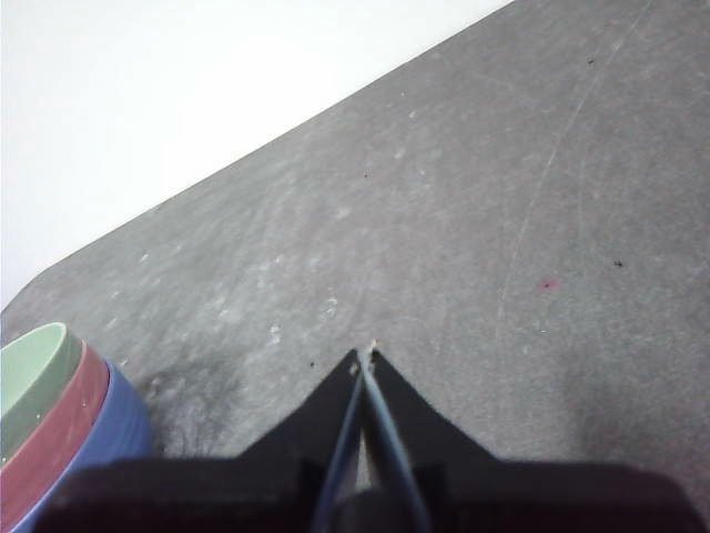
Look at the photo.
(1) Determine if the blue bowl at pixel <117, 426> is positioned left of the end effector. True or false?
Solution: true
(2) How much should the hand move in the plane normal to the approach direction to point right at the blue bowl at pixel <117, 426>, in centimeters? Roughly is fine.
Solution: Move the gripper 14 cm left and 12 cm down.
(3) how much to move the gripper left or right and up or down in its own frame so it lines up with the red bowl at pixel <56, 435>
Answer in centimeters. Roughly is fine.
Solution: To line the gripper up with the red bowl at pixel <56, 435> in its own frame, it should move 16 cm left and 10 cm down.
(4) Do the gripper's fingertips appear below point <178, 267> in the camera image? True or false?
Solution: True.
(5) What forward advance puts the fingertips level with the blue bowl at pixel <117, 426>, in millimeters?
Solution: 120 mm or so.
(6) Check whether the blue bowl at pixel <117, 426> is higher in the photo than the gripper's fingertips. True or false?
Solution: False.
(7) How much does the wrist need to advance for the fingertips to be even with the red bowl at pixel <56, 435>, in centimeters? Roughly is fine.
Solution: 9 cm in the pointing direction.
